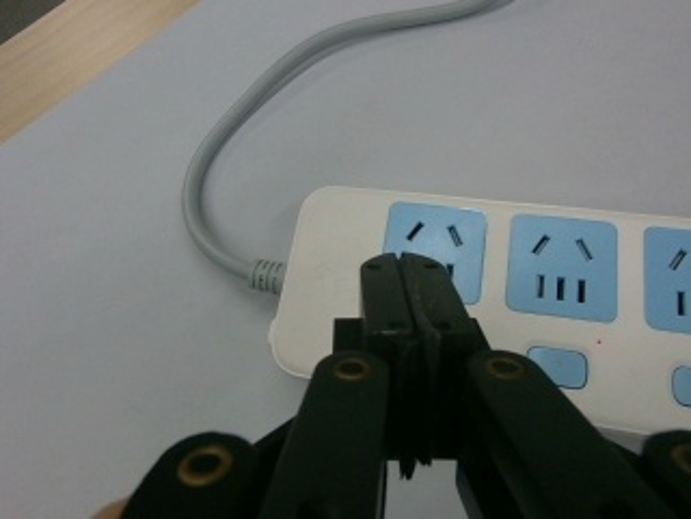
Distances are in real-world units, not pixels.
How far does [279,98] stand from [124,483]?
180 millimetres

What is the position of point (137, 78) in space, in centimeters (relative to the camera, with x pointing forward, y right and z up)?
(24.9, -10.9, 9.5)

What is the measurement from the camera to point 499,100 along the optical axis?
0.697ft

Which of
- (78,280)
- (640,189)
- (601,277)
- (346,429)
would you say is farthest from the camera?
(78,280)

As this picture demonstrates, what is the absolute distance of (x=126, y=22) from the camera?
293mm

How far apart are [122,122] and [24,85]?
0.10 metres

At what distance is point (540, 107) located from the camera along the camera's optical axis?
8.19 inches

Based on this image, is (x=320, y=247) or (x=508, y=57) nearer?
(x=320, y=247)

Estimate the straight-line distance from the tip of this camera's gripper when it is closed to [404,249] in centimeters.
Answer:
5.1

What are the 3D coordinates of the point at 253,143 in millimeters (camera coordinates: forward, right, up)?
(224, -43, 55)

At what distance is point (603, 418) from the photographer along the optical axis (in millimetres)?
136

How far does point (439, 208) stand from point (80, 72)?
0.800 feet

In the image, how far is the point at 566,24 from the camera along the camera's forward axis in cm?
22.2

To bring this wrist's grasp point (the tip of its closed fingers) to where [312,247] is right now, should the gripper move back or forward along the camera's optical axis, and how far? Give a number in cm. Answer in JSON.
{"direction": "forward", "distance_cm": 5.5}

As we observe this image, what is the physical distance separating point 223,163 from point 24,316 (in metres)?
0.11

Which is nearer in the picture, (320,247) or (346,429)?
(346,429)

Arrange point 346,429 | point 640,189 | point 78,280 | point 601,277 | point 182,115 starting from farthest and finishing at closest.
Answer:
point 182,115
point 78,280
point 640,189
point 601,277
point 346,429

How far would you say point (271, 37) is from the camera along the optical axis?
0.801ft

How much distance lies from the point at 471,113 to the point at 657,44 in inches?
3.66

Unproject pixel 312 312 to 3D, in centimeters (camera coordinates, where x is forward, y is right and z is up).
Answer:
(16.1, -1.1, -1.8)

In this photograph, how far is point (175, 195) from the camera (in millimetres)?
220

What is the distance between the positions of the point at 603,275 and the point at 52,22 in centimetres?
35.4

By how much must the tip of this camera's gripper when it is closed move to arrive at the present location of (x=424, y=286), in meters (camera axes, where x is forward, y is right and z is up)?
(-0.018, 0.003, 0.002)

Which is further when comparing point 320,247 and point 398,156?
point 398,156

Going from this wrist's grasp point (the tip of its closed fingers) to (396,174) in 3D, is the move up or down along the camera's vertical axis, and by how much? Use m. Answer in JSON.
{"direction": "up", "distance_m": 0.045}

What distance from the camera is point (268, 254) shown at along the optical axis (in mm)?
203

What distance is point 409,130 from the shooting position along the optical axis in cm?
21.4
